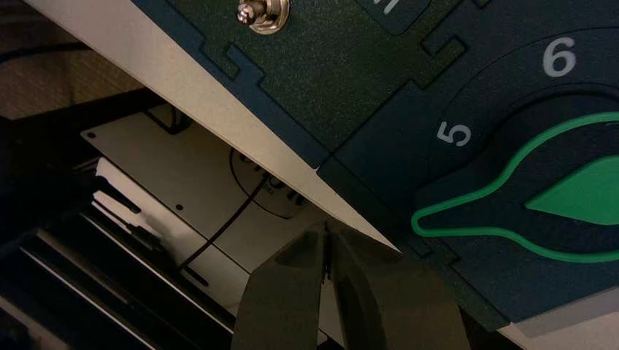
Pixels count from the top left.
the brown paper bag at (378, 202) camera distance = Not found
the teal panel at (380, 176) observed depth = 4.5 inches
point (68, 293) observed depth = 10.0 inches
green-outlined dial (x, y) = (585, 192)
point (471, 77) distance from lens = 3.7 inches
